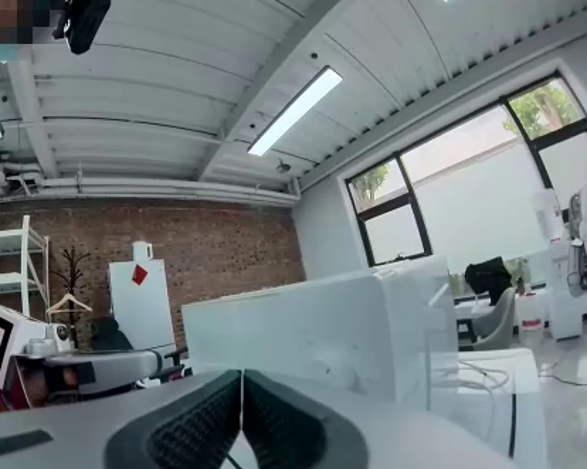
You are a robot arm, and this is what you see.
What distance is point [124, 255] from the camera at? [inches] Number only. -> 79.9
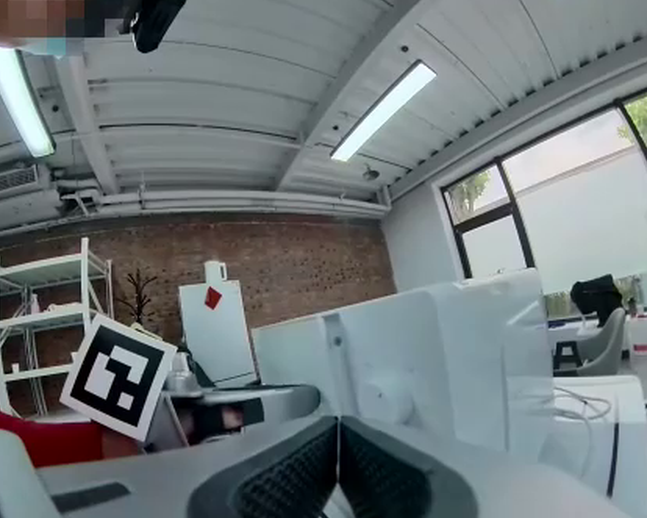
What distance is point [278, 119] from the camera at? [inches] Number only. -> 84.9
